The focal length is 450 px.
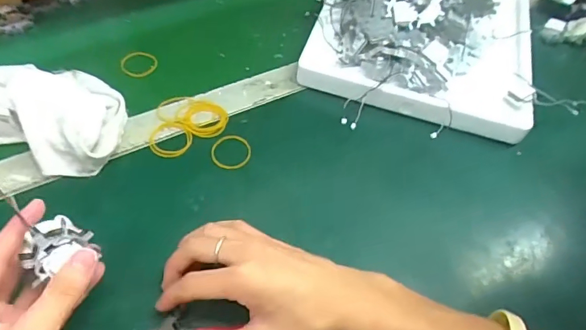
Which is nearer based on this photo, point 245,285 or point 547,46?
point 245,285

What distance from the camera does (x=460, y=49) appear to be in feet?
1.630

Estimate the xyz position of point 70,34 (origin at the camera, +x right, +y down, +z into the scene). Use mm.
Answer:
(-263, -155, 528)

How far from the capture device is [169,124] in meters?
0.446

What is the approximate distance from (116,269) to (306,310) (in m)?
0.154

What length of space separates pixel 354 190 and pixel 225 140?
13.7 centimetres

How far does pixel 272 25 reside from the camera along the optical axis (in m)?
0.575

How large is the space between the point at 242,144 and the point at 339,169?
0.327ft

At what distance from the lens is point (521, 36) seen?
1.769 feet

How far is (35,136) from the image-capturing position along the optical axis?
392mm

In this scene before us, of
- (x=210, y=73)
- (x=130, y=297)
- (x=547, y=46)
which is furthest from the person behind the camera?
(x=547, y=46)

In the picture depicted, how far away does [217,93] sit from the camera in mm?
478

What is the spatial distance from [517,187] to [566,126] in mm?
78

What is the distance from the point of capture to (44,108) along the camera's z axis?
39.7 centimetres

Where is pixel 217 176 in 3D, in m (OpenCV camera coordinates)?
(-0.071, 0.011, 0.417)

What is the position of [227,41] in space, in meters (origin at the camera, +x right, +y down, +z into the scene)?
(-0.081, -0.153, 0.553)

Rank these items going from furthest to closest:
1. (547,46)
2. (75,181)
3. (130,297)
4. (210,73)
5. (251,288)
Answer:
(547,46), (210,73), (75,181), (130,297), (251,288)

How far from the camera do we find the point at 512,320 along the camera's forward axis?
12.41 inches

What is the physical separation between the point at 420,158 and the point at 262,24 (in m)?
0.268

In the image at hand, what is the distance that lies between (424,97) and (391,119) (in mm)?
41

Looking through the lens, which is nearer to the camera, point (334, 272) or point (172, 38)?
point (334, 272)

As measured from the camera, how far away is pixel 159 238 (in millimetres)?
365

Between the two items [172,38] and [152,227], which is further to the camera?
[172,38]
